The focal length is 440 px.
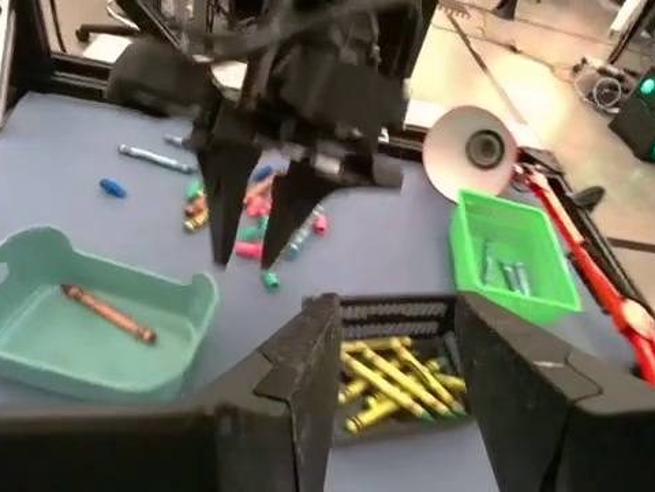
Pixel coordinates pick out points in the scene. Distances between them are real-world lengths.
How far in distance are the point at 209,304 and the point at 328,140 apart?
153 millimetres

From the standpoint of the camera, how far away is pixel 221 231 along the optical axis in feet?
0.868

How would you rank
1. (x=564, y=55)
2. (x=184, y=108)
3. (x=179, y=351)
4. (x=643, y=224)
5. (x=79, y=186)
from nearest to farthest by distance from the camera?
(x=184, y=108) → (x=179, y=351) → (x=79, y=186) → (x=643, y=224) → (x=564, y=55)

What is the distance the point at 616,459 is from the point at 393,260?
44.0 centimetres

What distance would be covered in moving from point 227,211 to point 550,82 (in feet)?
14.129

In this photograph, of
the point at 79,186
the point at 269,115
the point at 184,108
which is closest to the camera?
the point at 184,108

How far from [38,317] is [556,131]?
3.394 m

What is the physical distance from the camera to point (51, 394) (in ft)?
1.031

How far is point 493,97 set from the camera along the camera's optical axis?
3209mm

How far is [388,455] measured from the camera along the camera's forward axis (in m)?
0.332

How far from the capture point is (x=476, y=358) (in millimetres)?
88

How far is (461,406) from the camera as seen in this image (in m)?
0.367

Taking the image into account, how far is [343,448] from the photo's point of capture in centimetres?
33.0

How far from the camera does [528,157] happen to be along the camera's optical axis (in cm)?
68.6

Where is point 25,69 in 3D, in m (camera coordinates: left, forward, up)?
(0.356, 0.543, 0.209)

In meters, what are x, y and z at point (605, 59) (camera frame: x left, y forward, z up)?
(-2.793, 4.260, 1.874)

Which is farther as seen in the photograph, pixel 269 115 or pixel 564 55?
pixel 564 55

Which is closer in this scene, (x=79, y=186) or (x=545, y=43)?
(x=79, y=186)

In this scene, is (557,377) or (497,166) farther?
(497,166)

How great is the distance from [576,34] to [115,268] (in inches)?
225.33

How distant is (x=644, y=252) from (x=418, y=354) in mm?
2452

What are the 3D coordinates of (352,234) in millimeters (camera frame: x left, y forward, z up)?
(-29, 501, 13)

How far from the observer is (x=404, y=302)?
377mm
